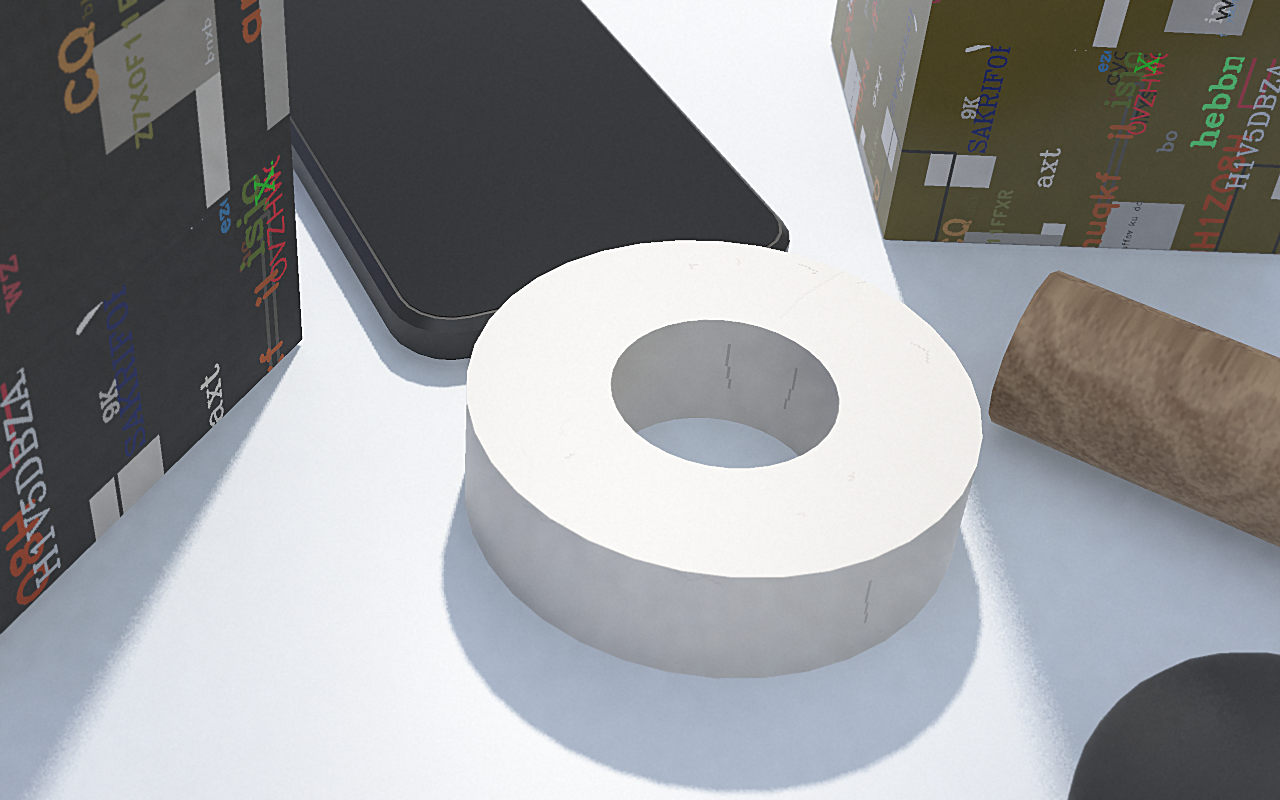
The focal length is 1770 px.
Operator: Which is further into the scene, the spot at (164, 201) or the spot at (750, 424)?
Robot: the spot at (750, 424)
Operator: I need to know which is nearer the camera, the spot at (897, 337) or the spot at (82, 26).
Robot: the spot at (82, 26)
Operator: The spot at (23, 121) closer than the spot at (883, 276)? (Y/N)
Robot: Y
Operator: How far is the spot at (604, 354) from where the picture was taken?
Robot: ~24.9 cm
